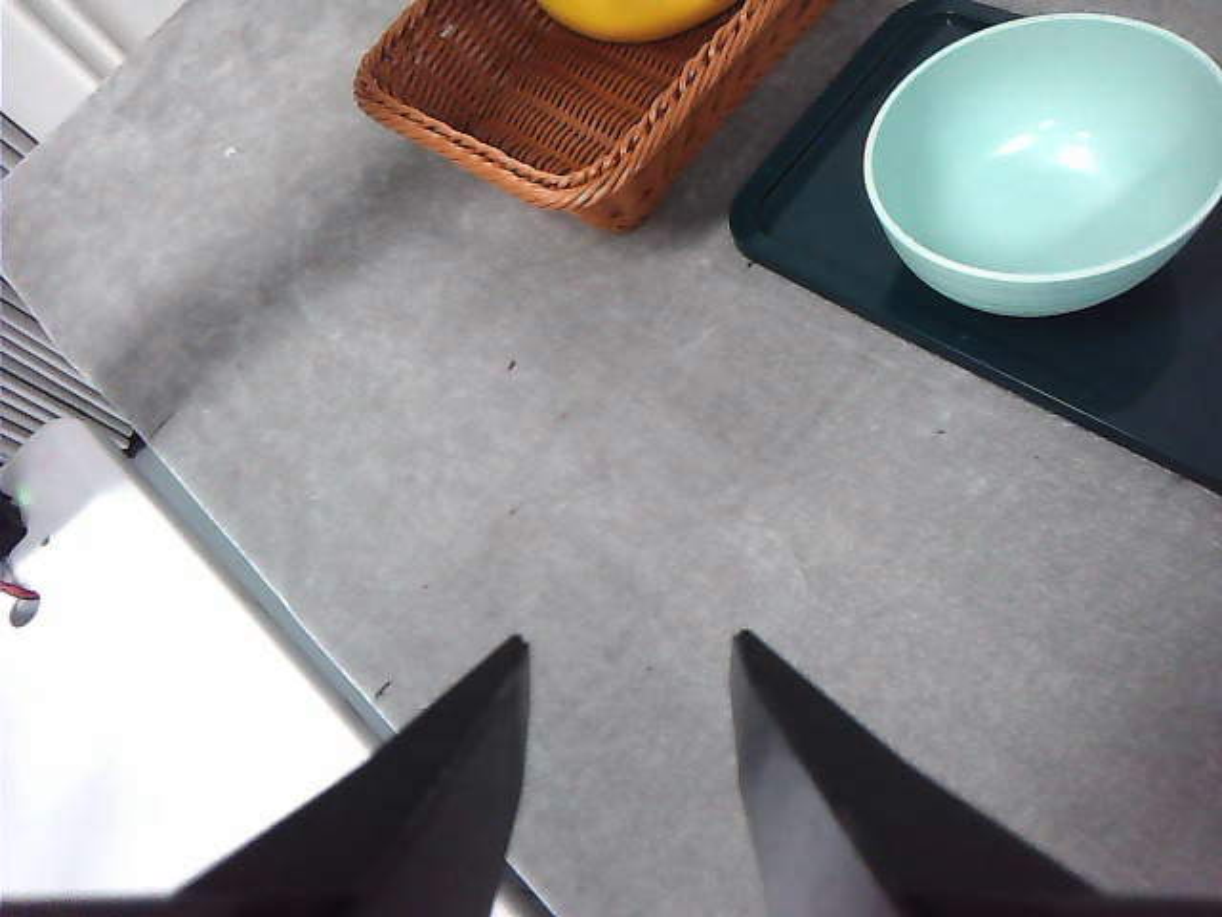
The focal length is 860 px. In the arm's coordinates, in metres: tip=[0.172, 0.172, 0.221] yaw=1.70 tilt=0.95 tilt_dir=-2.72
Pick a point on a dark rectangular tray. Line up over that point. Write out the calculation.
Dark rectangular tray: pixel (1131, 367)
Going straight down, the gripper lands at: (843, 828)
Gap right in the image ≈ 0.120 m
Gap up in the image ≈ 0.151 m
Image right, in the arm's axes = (cos(yaw), sin(yaw)) = (cos(1.70), sin(1.70)) = (-0.129, 0.992)
Image up, in the arm's axes = (-sin(yaw), cos(yaw)) = (-0.992, -0.129)
Move = gap right × image right + gap up × image up = 0.120 × (-0.129, 0.992) + 0.151 × (-0.992, -0.129) = (-0.165, 0.100) m
Target = tip + move = (0.172, 0.172) + (-0.165, 0.100) = (0.007, 0.272) m
Length of the move = √((-0.165)² + 0.100²) = 0.193 m
Lined up before moving (within 0.02 m)? 0.193 ≥ 0.02, so no
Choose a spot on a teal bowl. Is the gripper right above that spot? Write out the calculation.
Teal bowl: pixel (1041, 163)
Going straight down, the gripper lands at: (843, 828)
Gap right in the image ≈ 0.111 m
Gap up in the image ≈ 0.247 m
Image right, in the arm's axes = (cos(yaw), sin(yaw)) = (cos(1.70), sin(1.70)) = (-0.129, 0.992)
Image up, in the arm's axes = (-sin(yaw), cos(yaw)) = (-0.992, -0.129)
Move = gap right × image right + gap up × image up = 0.111 × (-0.129, 0.992) + 0.247 × (-0.992, -0.129) = (-0.259, 0.078) m
Target = tip + move = (0.172, 0.172) + (-0.259, 0.078) = (-0.087, 0.250) m
Length of the move = √((-0.259)² + 0.078²) = 0.270 m
Lined up (within 0.02 m)? 0.270 ≥ 0.02, so no
